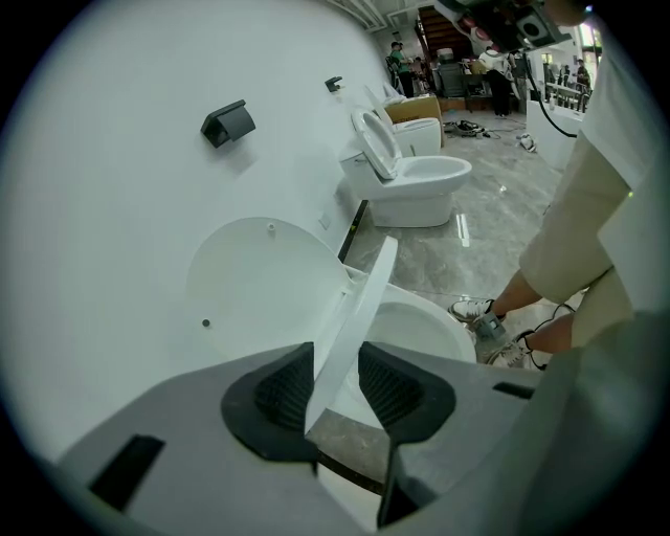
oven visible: no
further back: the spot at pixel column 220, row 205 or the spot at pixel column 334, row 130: the spot at pixel column 334, row 130
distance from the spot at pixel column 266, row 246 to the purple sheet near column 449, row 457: not in frame
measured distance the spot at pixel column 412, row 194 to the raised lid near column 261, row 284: 92.3 cm
